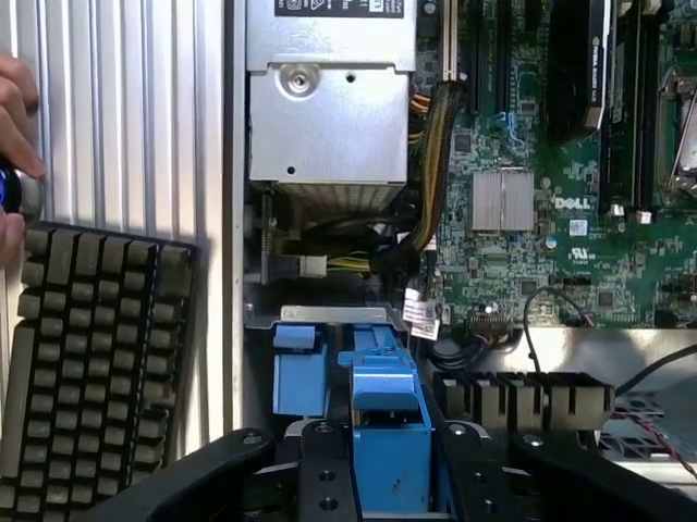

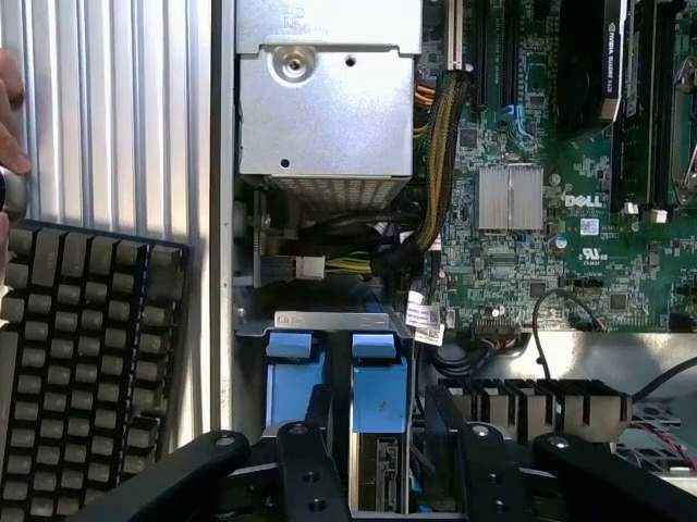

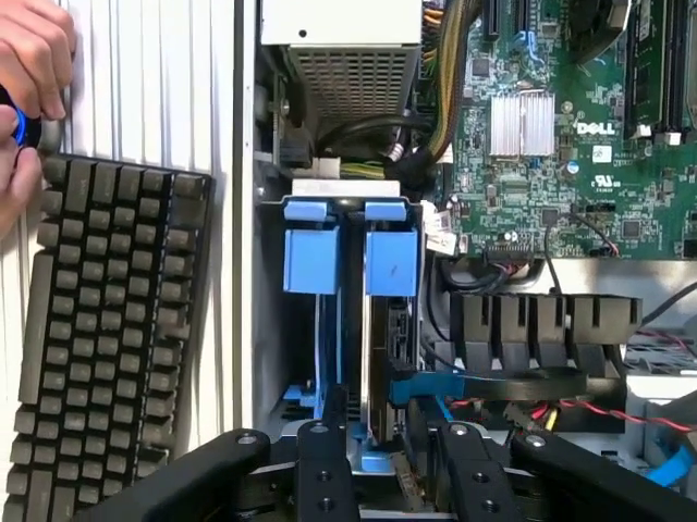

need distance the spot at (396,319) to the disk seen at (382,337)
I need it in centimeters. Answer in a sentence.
The spot at (396,319) and the disk seen at (382,337) sit about 1.0 cm from each other.
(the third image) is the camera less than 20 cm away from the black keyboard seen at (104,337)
no
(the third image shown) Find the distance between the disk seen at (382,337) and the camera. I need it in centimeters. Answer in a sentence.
The camera is separated from the disk seen at (382,337) by 18.4 cm.
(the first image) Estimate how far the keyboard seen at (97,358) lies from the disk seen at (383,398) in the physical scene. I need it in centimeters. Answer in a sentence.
The Euclidean distance from the disk seen at (383,398) to the keyboard seen at (97,358) measures 27.0 cm.
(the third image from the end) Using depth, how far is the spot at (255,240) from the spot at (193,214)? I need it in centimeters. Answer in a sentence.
As the crow flies, the spot at (255,240) to the spot at (193,214) is 16.9 cm.
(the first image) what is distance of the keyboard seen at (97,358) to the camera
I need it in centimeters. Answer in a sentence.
From the lens, the keyboard seen at (97,358) is about 31.0 cm away.
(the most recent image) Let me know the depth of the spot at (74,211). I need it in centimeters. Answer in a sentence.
The depth of the spot at (74,211) is 31.5 cm.
